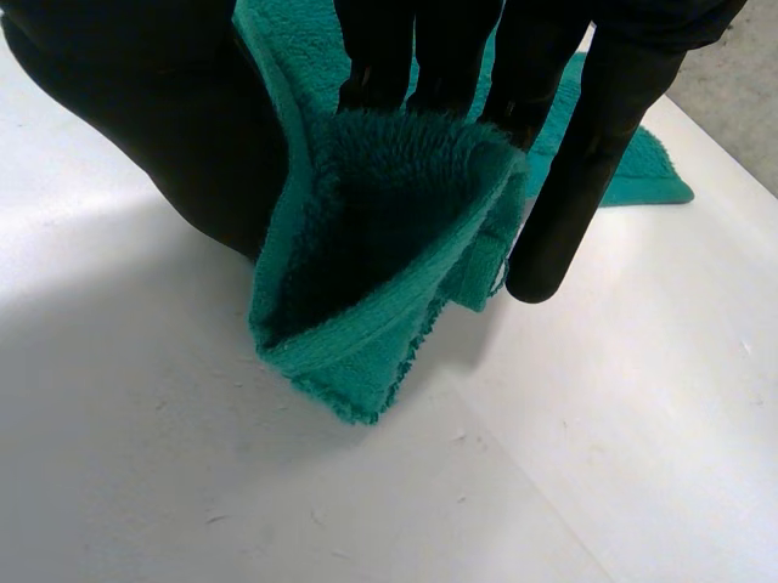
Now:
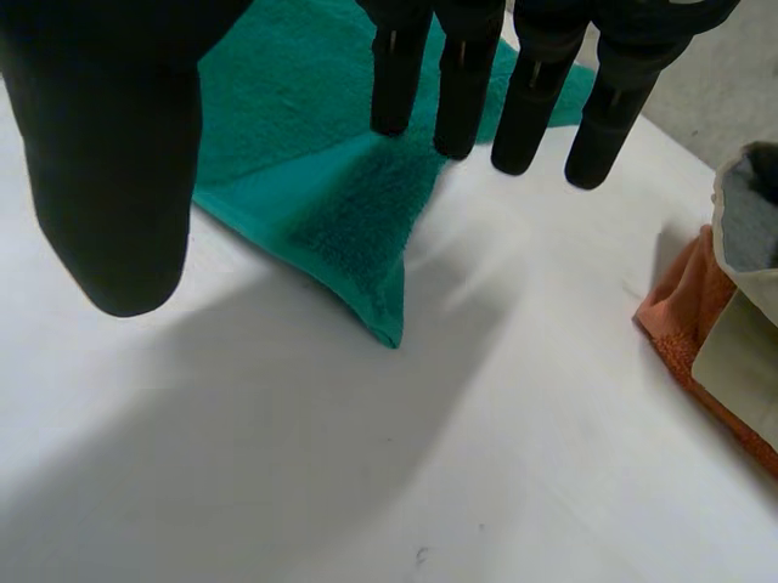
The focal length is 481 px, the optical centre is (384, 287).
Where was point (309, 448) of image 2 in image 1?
out of view
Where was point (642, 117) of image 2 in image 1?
[749, 176]
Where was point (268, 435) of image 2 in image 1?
out of view
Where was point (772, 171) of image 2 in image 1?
out of view
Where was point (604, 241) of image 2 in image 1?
[756, 348]
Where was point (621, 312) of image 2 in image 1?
out of view
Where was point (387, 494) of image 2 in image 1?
out of view
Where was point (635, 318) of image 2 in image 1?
out of view
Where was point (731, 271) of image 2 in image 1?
out of view
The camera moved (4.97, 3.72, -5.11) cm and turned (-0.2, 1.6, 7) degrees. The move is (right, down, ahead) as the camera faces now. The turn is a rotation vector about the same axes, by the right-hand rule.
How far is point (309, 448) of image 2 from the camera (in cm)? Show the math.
Same point in image 1: out of view, so can't triangulate
Depth: about 14.3 cm
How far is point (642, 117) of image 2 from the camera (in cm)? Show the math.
Same point in image 1: (749, 176)
Lens distortion: small
Corrected for the turn = (749, 176) rotated by (0.2, -1.6, -7) degrees = (713, 134)
Disparity in x = 713 - 642 = 71 px
Pixels from centre = 713 - 384 = 329 px
Depth = (focal length * move right - pixels from centre * move ahead) / disparity = (481 * 4.97 - 329 * (-5.11)) / 71 = (2390.57 - (-1681.19)) / 71 = 4071.76 / 71 = 57.3 cm
